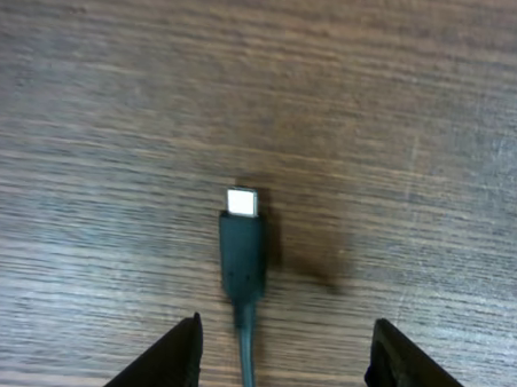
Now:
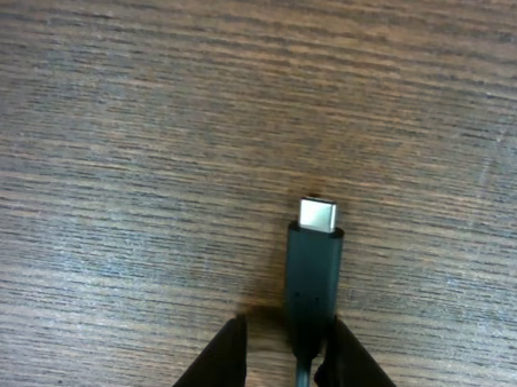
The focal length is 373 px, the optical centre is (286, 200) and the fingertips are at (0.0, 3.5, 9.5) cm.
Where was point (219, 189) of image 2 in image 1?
[186, 164]
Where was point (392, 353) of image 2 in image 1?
[344, 314]
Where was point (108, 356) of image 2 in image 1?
[85, 325]
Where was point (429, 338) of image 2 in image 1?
[376, 299]
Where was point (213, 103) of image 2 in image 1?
[180, 87]
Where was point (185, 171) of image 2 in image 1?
[155, 148]
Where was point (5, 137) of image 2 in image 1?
out of view
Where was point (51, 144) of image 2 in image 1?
[32, 124]
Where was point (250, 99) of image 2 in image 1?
[212, 83]
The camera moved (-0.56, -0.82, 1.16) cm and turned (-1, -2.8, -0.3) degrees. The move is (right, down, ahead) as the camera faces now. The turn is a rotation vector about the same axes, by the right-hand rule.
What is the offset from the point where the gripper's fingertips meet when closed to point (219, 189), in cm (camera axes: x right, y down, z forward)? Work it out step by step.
Match in image 1: (186, 164)
Lens distortion: small
With the camera's turn undone = (186, 164) rotated by (1, 2.8, 0.3) degrees = (205, 157)
Parallax in y = 157 - 189 = -32 px
Pixels from centre = 157 - 200 = -43 px
Depth = (focal length * move down - pixels from centre * move ahead) / parallax = (373 * (-0.82) - (-43) * 1.16) / (-32) = (-305.86 - (-49.88)) / (-32) = -255.98 / (-32) = 8.0 cm
Right of the camera = (x - centre x) * depth / focal length = (219 - 286) * 8.0 / 373 = -1.4 cm
Down from the camera = (y - centre y) * depth / focal length = (189 - 200) * 8.0 / 373 = -0.2 cm
From the fingertips = (right, down, depth) - fingertips = (-1.4, -0.2, 8.0) - (0.0, 3.5, 9.5) = (-1.4, -3.7, -1.5) cm
Between the fingers? no
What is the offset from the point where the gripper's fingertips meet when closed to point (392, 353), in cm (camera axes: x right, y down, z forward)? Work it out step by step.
Match in image 1: (344, 314)
Lens distortion: small
With the camera's turn undone = (344, 314) rotated by (1, 2.8, 0.3) degrees = (362, 308)
Parallax in y = 308 - 353 = -45 px
Pixels from centre = 308 - 200 = 108 px
Depth = (focal length * move down - pixels from centre * move ahead) / parallax = (373 * (-0.82) - 108 * 1.16) / (-45) = (-305.86 - 125.28) / (-45) = -431.14 / (-45) = 9.6 cm
Right of the camera = (x - centre x) * depth / focal length = (392 - 286) * 9.6 / 373 = 2.7 cm
Down from the camera = (y - centre y) * depth / focal length = (353 - 200) * 9.6 / 373 = 3.9 cm
From the fingertips = (right, down, depth) - fingertips = (2.7, 3.9, 9.6) - (0.0, 3.5, 9.5) = (2.7, 0.4, 0.1) cm
Between the fingers? maybe
